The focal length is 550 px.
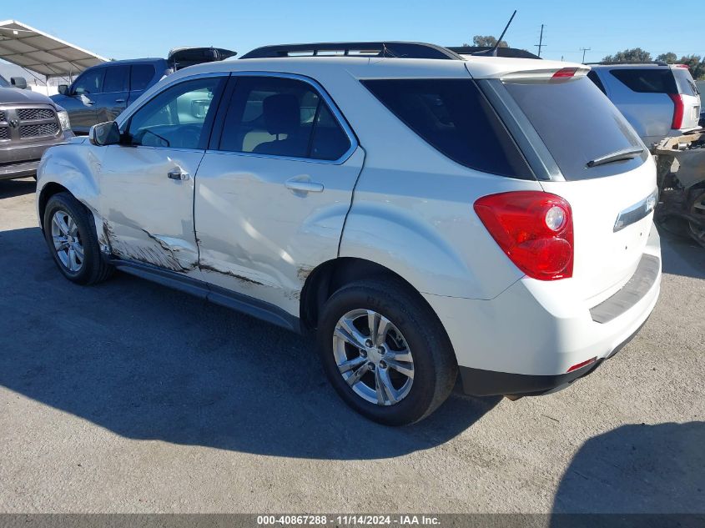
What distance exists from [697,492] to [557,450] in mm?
602

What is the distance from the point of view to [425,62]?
278 centimetres

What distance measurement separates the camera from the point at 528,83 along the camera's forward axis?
265 centimetres

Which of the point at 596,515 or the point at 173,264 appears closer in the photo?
the point at 596,515

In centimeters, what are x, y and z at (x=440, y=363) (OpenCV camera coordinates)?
(42, 48, 266)

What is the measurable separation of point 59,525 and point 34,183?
8734mm

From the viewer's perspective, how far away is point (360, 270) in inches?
120

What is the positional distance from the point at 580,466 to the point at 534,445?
0.24m

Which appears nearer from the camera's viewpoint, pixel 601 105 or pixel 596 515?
pixel 596 515

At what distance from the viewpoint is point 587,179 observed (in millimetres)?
2484

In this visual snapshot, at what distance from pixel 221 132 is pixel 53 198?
2.13 m

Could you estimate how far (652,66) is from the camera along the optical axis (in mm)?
9719

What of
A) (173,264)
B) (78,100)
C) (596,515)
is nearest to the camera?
(596,515)

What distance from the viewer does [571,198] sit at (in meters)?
2.37

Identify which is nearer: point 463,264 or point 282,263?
point 463,264

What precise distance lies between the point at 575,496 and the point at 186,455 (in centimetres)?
184

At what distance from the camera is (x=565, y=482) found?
101 inches

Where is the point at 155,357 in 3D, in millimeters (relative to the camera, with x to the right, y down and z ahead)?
(-1299, 617, 3660)

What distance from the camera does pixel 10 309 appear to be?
4387mm

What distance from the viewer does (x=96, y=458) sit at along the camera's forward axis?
2.72 metres

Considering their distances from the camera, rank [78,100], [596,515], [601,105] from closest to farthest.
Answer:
[596,515]
[601,105]
[78,100]

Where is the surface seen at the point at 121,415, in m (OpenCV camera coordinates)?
(-1.27, 0.83, 3.04)

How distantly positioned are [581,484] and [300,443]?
135cm
